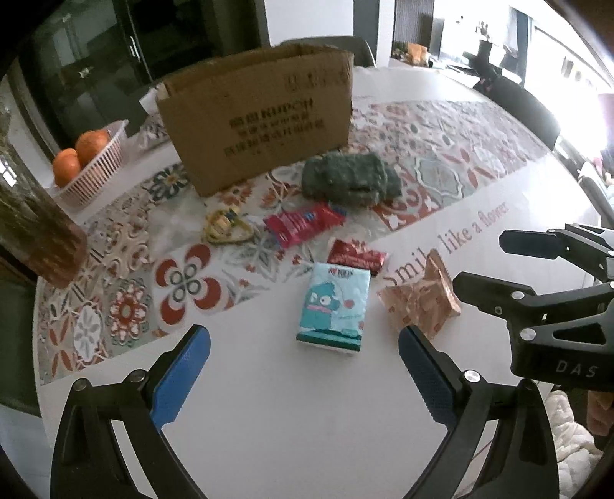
Along the viewing direction, how far away is the dark green fuzzy cloth at (349, 179)? Measure in mm. Just the number. 253
What's farther from the viewpoint: the cardboard box at (261, 123) or the teal tissue pack at (334, 307)? cardboard box
The spot at (357, 73) or the small red packet at (357, 255): which one is nearer the camera? small red packet at (357, 255)
How far is the red snack packet at (303, 225) from where the picture was taken? Measure in mm. Just the number. 230
I'm wondering how far the copper foil packet at (420, 303) is from the teal tissue pack at (334, 307). Measure in mm. Just the number. 75
The copper foil packet at (420, 303) — depth? Measure in mm. Just the number. 182
